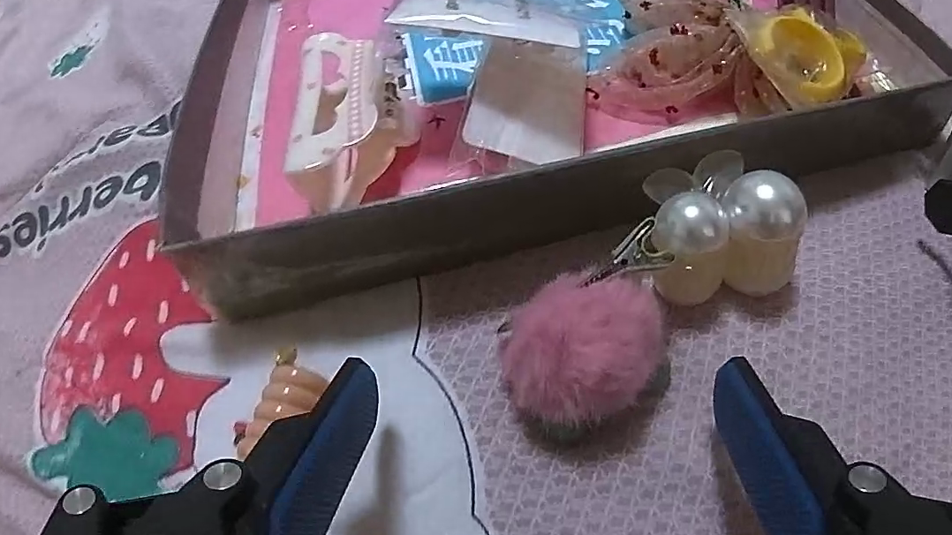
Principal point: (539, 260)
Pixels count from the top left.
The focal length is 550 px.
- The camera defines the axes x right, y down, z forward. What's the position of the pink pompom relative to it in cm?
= (0.8, 2.6, 11.2)
